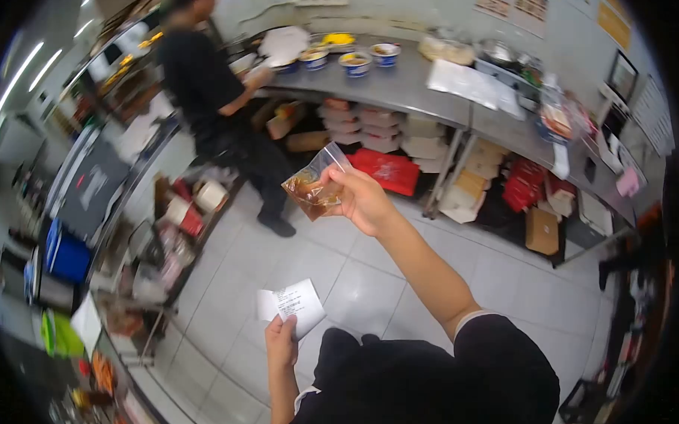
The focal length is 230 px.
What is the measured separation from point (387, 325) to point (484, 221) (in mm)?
907

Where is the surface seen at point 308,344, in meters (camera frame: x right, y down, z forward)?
(-0.172, 0.767, 1.159)

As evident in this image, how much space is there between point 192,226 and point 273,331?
1.412 metres

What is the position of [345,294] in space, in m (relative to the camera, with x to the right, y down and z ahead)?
(0.035, 0.496, 1.321)

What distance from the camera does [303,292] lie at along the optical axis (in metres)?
0.387

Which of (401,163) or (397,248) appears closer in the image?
(397,248)

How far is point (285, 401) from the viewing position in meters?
0.300

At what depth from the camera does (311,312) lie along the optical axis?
37.9 centimetres

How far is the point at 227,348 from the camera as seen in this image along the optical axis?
46.29 inches

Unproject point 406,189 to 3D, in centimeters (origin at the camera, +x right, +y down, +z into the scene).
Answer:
(42.6, -14.5, 141.8)

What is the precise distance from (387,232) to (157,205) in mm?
1782

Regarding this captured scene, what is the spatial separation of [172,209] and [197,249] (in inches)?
13.75

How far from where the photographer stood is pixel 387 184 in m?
1.484

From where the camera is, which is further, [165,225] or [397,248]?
[165,225]

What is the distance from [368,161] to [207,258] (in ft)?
4.354

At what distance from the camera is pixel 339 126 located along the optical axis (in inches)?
59.61

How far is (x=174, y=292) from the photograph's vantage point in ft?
4.088

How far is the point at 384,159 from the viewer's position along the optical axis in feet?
4.927

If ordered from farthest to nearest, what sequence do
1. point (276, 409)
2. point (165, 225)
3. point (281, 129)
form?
point (281, 129)
point (165, 225)
point (276, 409)

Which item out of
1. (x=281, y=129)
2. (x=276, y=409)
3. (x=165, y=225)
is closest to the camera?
(x=276, y=409)

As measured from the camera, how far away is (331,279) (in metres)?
1.365

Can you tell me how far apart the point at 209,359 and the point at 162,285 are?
1.986ft

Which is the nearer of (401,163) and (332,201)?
(332,201)
